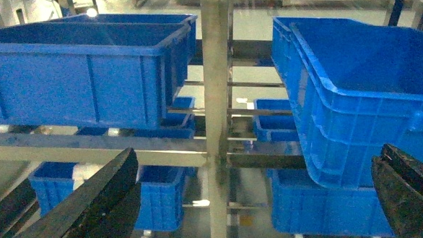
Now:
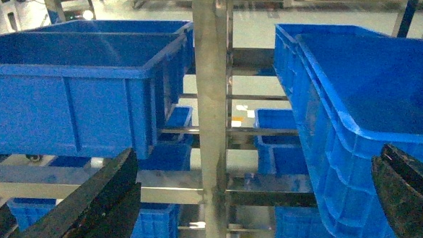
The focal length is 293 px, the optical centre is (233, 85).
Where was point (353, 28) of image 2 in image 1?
[344, 20]
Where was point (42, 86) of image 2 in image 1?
[67, 63]
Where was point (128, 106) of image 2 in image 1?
[142, 81]
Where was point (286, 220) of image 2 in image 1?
[281, 192]
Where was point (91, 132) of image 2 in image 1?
[108, 105]
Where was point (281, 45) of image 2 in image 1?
[278, 35]
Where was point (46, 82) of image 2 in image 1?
[71, 59]
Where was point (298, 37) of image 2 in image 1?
[292, 25]
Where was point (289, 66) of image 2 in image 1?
[284, 54]
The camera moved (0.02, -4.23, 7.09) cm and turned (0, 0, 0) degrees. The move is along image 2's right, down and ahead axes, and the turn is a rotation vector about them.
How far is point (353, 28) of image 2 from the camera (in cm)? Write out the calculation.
Match in image 1: (344, 20)
Lens distortion: small
Corrected for the turn = (344, 20) rotated by (0, 0, 0) degrees = (344, 20)
Shift in x = 344 − 353 = -9 px, too small to triangulate
Depth ≈ 109.0 cm
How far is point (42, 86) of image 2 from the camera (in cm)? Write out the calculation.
Match in image 1: (67, 63)
Lens distortion: small
Corrected for the turn = (67, 63) rotated by (0, 0, 0) degrees = (67, 63)
Shift in x = 67 − 42 = 25 px
Pixels from centre = 67 − 233 = -166 px
Depth = (focal length × move right − pixels from centre × move ahead) / shift = (293 × 0.02 − (-166) × 7.09) / 25 = (5.86 − (-1176.94)) / 25 = 1182.8 / 25 = 47.3 cm
